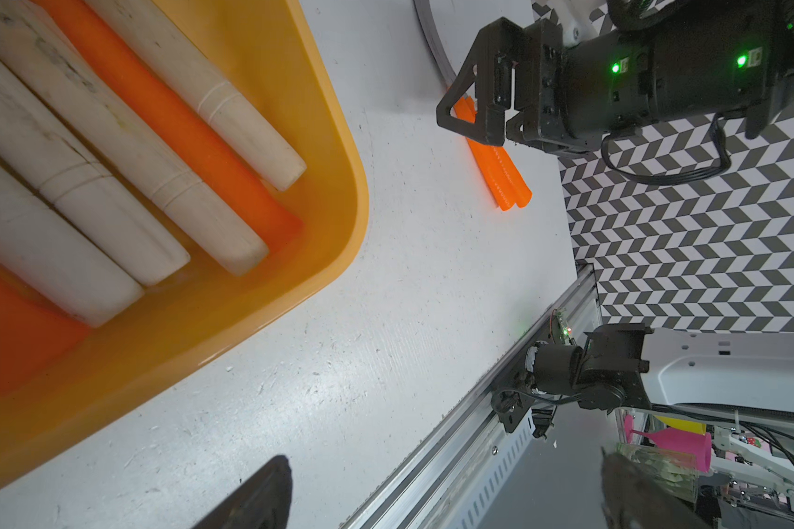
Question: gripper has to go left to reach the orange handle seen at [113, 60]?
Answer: Yes

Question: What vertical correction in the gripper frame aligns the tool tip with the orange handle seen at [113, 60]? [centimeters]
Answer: Up 10.6 cm

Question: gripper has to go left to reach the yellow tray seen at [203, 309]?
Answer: Yes

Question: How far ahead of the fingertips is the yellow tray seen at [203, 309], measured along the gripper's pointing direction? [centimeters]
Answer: 7.5 cm

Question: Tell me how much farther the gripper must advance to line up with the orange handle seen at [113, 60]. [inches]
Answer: 4.0 in

